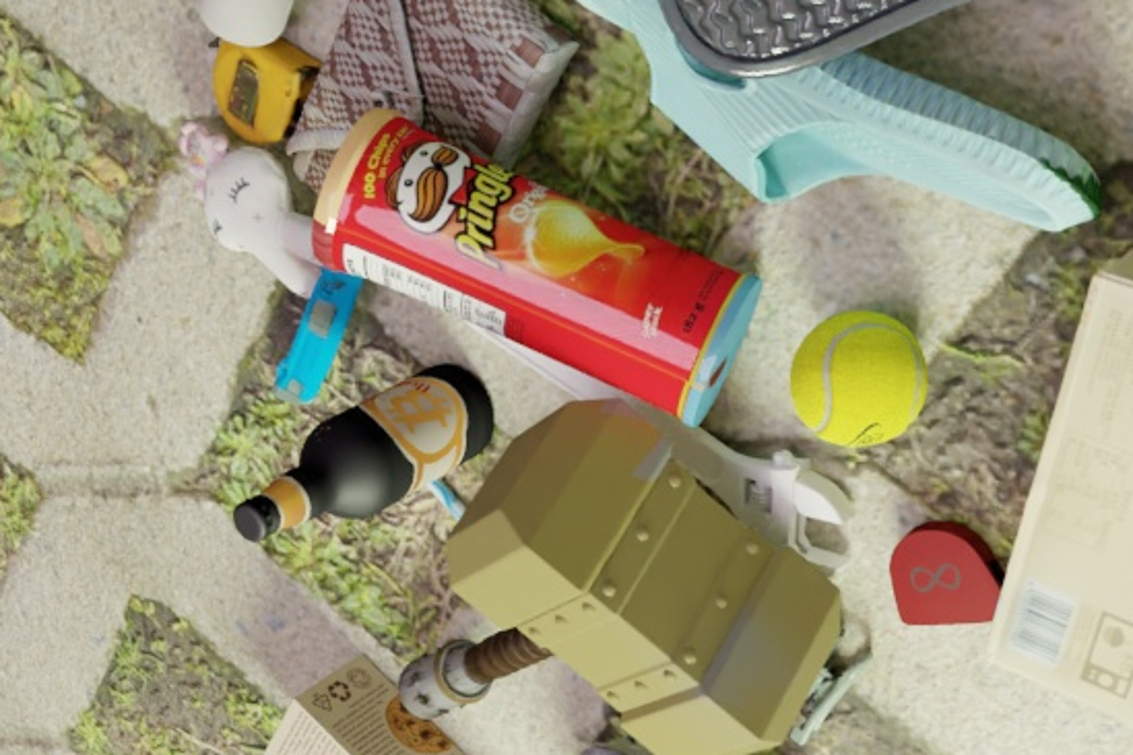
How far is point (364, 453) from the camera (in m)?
1.023
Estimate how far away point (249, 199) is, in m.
1.086
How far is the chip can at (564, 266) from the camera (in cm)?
95.5
